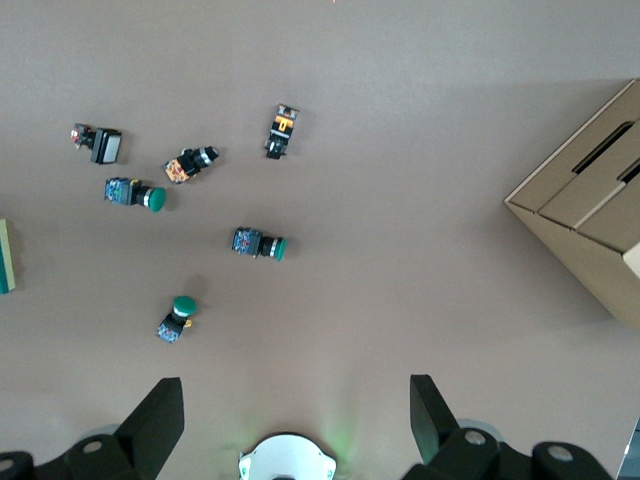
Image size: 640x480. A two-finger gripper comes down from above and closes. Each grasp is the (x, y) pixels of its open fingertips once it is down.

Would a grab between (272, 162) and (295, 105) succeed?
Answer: Yes

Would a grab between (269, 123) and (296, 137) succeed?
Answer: Yes

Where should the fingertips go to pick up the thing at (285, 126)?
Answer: [[265, 128], [298, 138]]

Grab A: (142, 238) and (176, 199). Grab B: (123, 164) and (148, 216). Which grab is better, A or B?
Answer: B

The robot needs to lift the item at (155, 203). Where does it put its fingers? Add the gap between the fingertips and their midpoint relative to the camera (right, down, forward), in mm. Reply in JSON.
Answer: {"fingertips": [[137, 209], [140, 173]], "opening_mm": 57, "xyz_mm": [-278, -75, 584]}

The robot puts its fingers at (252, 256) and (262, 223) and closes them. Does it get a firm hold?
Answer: Yes

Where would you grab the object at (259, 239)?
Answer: [[258, 257], [264, 223]]

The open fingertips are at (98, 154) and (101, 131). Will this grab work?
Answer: No

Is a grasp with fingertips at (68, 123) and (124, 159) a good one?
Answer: Yes

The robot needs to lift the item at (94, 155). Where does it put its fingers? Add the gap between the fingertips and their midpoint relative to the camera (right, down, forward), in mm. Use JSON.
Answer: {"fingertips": [[96, 171], [104, 112]], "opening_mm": 89, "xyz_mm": [-325, -145, 561]}

